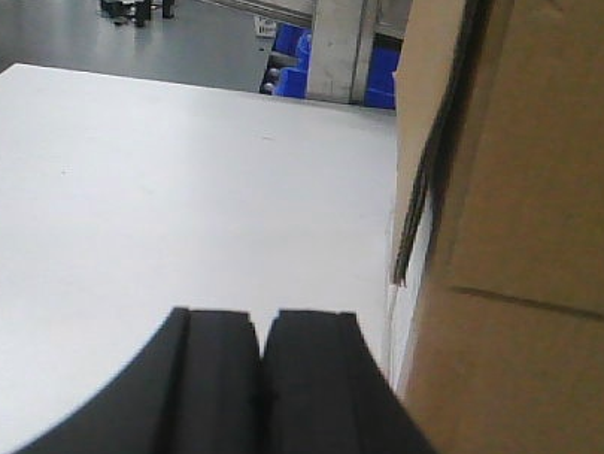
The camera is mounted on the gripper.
Input: Taking depth into account, what's the distance between the surface at (23, 306) and the white table near (85, 251)?
Output: Just about 2.7 inches.
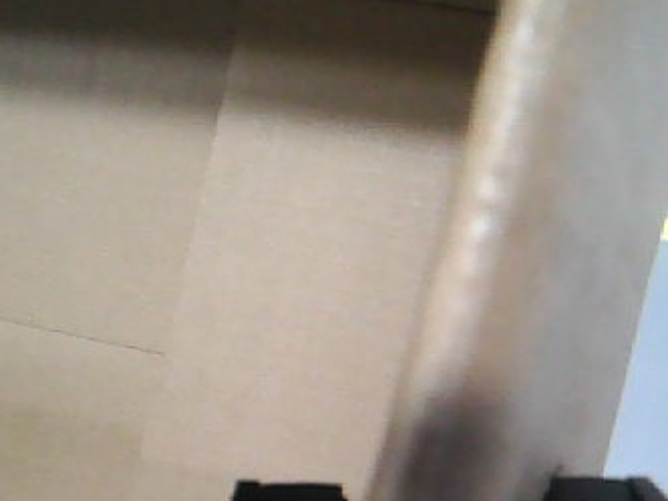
Input: Taking depth into account, what's the distance between the surface at (465, 294) and the surface at (77, 330)?
Output: Just about 11.7 inches.
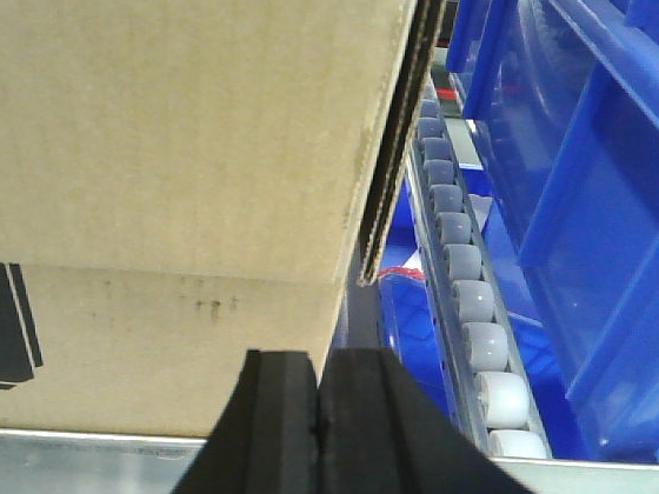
Input: Taking depth into account, what's the distance between the surface at (345, 262) and the box near (161, 122)?
Output: Just about 2.9 inches.
